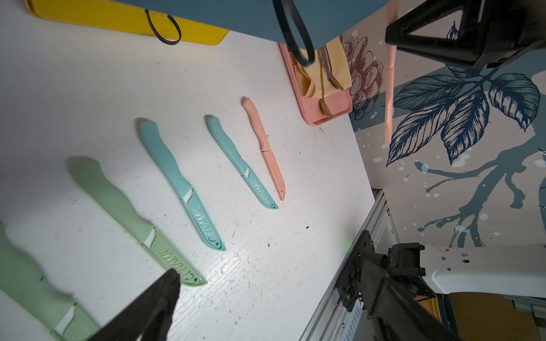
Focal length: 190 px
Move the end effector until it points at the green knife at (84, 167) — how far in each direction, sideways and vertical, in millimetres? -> Move 170 mm left and 9 mm up.
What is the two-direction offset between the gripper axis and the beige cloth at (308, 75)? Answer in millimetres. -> Move the gripper 81 mm right and 66 mm up.
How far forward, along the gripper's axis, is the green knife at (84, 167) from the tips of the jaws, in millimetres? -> 92 mm or so.
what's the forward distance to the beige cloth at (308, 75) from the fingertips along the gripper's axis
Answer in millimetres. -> About 402 mm, forward only.
